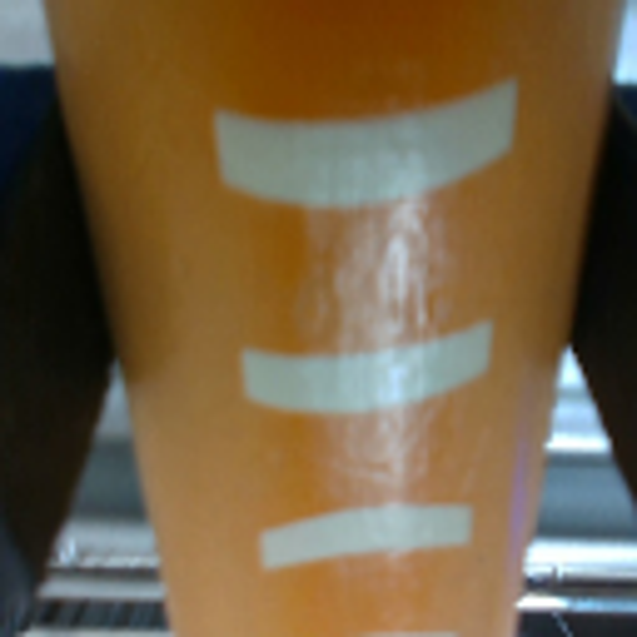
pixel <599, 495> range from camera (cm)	22.8
